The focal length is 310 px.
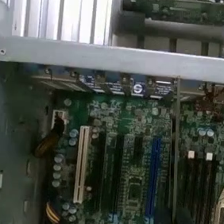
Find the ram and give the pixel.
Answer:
(175,133)

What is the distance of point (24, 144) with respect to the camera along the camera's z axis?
0.965 feet

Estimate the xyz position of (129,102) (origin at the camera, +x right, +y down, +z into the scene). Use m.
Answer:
(0.021, -0.011, 0.362)

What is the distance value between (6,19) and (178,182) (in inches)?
9.53

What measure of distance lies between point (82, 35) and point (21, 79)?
0.138 metres

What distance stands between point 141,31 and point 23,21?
0.140 metres

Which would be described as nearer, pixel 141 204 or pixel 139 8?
pixel 139 8

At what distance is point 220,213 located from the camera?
350mm

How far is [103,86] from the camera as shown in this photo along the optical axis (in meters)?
0.300

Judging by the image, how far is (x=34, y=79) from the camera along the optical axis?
27.3 cm

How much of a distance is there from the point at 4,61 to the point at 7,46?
0.021 m

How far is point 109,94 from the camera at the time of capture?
0.360 meters

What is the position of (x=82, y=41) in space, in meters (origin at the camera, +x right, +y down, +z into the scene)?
(-0.035, -0.084, 0.384)

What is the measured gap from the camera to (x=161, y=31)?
374mm

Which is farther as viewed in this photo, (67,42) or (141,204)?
(141,204)

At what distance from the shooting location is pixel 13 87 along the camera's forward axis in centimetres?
25.4

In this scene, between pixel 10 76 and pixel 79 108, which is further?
pixel 79 108

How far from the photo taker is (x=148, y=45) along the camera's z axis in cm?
37.9
